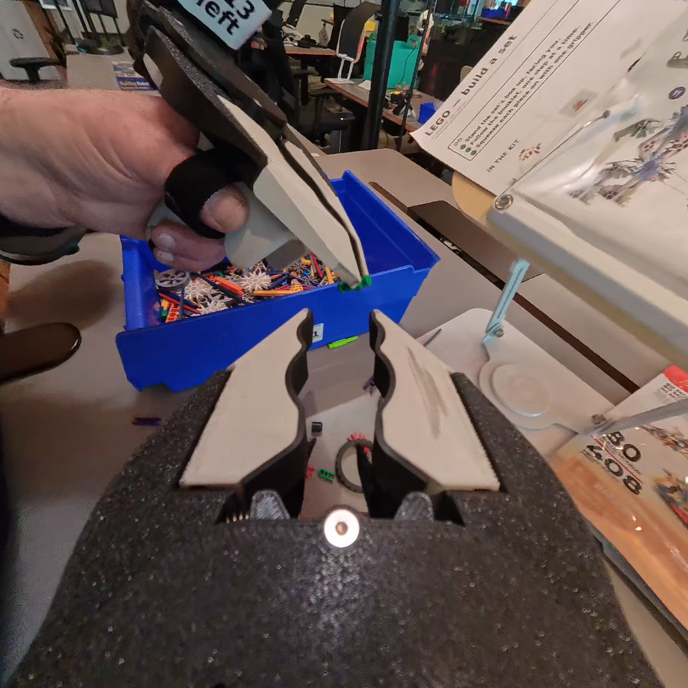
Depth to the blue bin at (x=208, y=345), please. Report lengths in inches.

9.6 in

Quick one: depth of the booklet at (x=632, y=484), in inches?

10.2 in

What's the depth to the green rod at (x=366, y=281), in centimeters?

14.5 cm

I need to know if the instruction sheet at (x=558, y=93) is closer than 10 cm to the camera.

No

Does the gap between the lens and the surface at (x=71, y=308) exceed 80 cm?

No

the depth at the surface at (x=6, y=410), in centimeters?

25.6 cm

